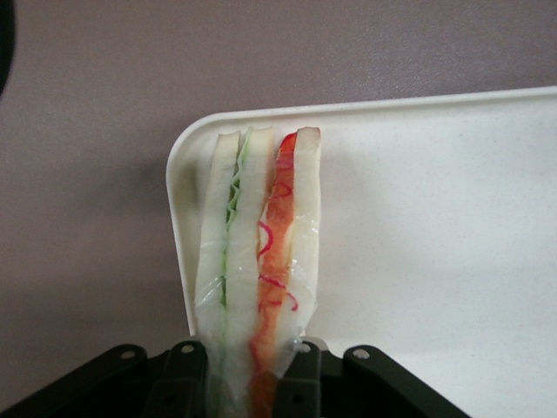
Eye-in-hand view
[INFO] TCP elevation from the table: 38 mm
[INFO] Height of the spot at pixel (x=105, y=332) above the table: 0 mm
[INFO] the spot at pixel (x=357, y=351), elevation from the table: 89 mm
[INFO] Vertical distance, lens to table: 182 mm
